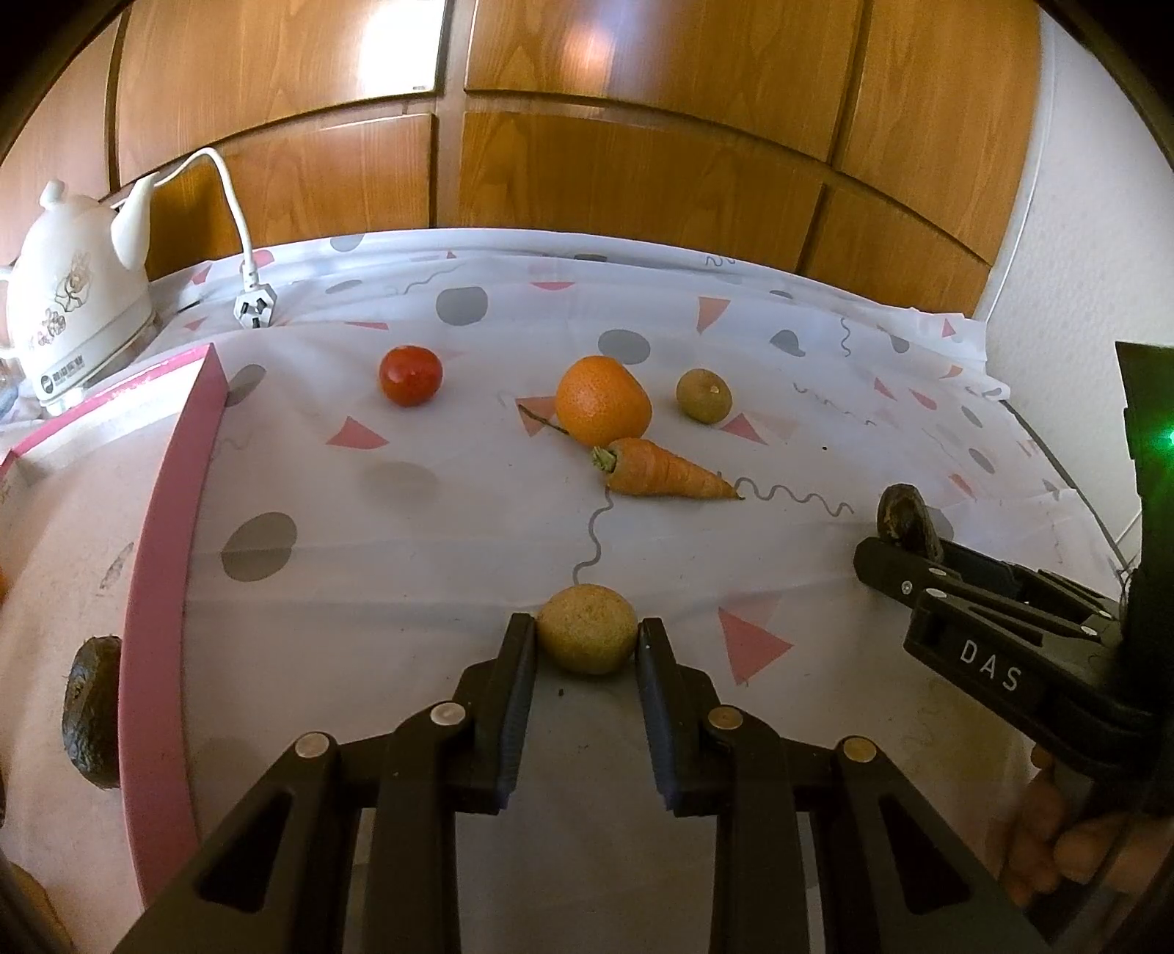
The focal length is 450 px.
> Measuring how far the glossy red tomato near [410, 374] is from the small round tan fruit near [587, 637], with the tape's end hooked on the small round tan fruit near [587, 637], which way does the tape run across the photo: right or left? Format: JSON
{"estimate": "left"}
> In this photo, which way should my eyes move to go from the glossy red tomato near [410, 374] to the dull green-brown kiwi, right or left? Format: JSON
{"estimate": "right"}
> Using a camera frame where z increases straight out from the lens, is the z value of the small round tan fruit near [587, 637] larger than that of the dull green-brown kiwi? Format: JSON
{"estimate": "no"}
> If they were matching objects, which would take up more pixels in this wrist-camera shot, the carrot or the small round tan fruit near [587, 637]? Format: JSON
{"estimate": "the small round tan fruit"}
